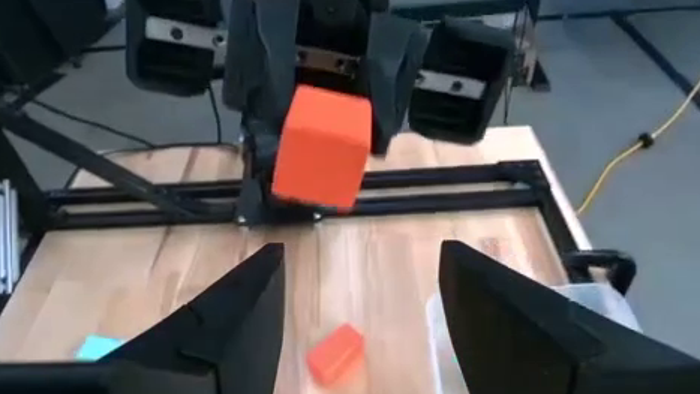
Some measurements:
What is the depth value of the surface at <696, 131> (centimetres)?
Answer:
about 223.2 centimetres
Would the surface at <657, 292> be farther from the viewpoint than the surface at <335, 47>? True or false?
Answer:
true
What's the camera's distance to the surface at <544, 328> (centimetres)?
Answer:
about 6.8 centimetres
